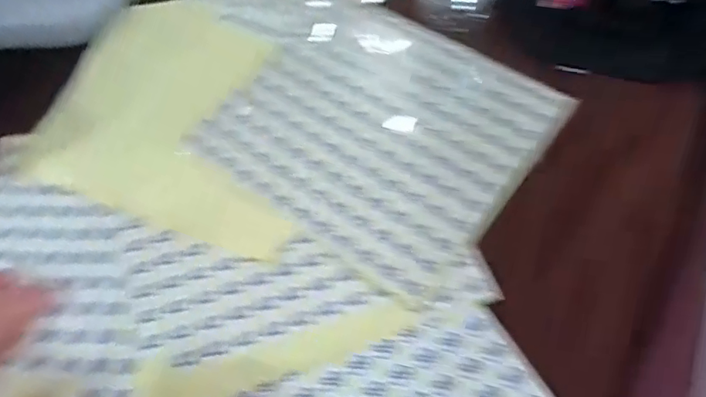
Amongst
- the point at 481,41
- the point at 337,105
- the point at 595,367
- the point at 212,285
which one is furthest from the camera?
the point at 481,41

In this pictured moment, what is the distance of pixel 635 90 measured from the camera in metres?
0.34

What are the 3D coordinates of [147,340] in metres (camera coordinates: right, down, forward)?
(-0.098, 0.067, 0.271)

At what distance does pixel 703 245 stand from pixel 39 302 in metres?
0.29

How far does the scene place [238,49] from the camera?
0.36 meters

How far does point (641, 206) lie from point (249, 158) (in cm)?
20.9

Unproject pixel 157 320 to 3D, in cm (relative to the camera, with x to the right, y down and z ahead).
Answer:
(-9.4, 5.9, 27.5)

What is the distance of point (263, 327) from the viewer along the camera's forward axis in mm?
271

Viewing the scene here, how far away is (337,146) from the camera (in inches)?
12.66

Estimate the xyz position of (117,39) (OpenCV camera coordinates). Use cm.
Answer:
(-14.7, -9.9, 35.7)

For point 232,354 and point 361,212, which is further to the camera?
point 361,212

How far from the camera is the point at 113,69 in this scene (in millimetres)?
345

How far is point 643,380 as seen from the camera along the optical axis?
242mm

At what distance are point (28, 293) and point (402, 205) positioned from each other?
0.568 feet

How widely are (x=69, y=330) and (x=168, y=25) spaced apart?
200 mm

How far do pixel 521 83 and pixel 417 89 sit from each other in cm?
6.2

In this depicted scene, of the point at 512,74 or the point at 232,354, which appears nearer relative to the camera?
the point at 232,354

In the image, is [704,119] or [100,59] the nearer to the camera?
[704,119]

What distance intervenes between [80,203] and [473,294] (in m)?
0.22

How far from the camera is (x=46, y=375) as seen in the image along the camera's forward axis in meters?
0.26

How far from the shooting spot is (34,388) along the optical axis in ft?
0.85

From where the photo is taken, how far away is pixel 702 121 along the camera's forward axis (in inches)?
12.01

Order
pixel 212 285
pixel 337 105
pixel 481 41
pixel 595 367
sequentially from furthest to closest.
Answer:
1. pixel 481 41
2. pixel 337 105
3. pixel 212 285
4. pixel 595 367
